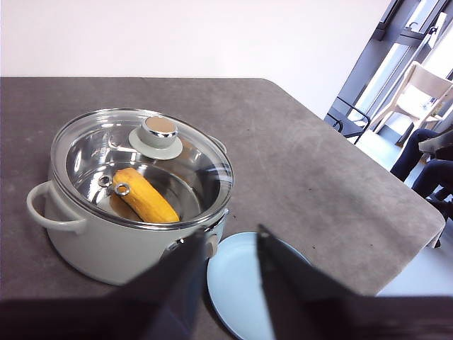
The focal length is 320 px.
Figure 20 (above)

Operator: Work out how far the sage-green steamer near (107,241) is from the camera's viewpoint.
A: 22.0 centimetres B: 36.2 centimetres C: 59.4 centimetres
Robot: B
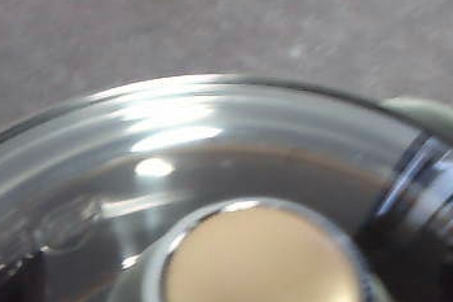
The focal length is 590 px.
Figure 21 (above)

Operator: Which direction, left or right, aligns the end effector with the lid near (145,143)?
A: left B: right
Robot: A
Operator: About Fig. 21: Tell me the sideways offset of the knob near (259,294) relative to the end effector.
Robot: Right 0.3 centimetres
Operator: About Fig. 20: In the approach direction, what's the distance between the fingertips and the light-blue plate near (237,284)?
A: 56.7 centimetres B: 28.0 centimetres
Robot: B
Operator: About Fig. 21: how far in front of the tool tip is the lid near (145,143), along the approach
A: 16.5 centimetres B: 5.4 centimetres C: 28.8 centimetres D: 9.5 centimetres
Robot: D
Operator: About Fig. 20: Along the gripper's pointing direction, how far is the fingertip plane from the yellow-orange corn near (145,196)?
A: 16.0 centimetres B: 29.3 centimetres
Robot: B
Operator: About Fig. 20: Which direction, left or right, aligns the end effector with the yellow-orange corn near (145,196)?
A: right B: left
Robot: B
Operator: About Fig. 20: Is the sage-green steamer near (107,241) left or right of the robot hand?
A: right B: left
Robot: B
